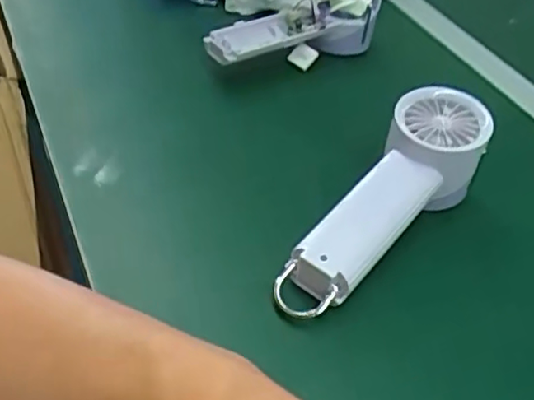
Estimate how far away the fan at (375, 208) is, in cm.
40.1
